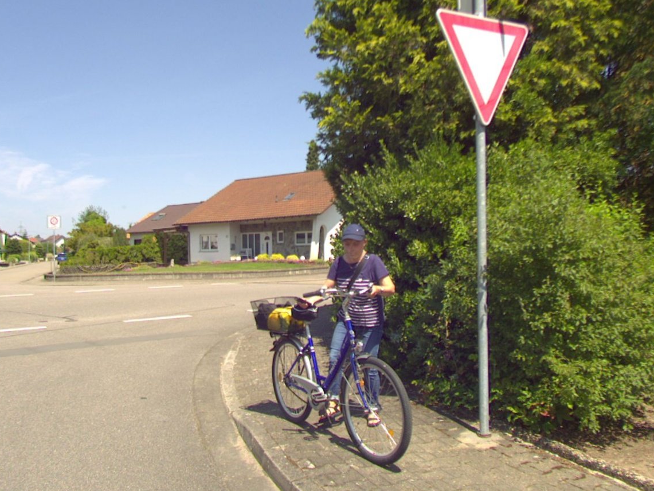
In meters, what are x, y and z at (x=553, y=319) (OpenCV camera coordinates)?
(1.49, 0.48, 4.04)

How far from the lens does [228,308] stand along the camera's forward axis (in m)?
13.9

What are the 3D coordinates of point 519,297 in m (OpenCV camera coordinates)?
(1.38, 0.37, 4.37)

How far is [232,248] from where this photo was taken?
43.7 m

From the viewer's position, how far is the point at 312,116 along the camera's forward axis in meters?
8.33

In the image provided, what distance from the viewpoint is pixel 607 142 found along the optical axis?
6959 mm

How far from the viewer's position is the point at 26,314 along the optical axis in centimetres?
1241

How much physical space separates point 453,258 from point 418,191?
0.76m

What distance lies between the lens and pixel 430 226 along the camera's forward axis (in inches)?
227

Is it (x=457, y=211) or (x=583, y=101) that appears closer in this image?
(x=457, y=211)

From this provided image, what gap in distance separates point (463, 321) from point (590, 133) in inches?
122

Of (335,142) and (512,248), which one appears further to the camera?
(335,142)

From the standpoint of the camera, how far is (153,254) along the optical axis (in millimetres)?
47464

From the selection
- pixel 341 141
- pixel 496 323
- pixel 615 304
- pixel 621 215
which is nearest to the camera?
pixel 615 304

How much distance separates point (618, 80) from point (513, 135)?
1.58 meters

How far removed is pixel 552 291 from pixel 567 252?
294mm

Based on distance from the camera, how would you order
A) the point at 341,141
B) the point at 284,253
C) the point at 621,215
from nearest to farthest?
the point at 621,215 → the point at 341,141 → the point at 284,253

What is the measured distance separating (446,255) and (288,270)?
99.9ft

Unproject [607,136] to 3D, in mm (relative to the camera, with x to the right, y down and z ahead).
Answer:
(3137, -1206, 6898)

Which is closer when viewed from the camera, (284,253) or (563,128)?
(563,128)

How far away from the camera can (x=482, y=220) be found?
15.1 feet

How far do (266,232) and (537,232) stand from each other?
3922cm

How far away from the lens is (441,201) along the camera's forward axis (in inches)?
218
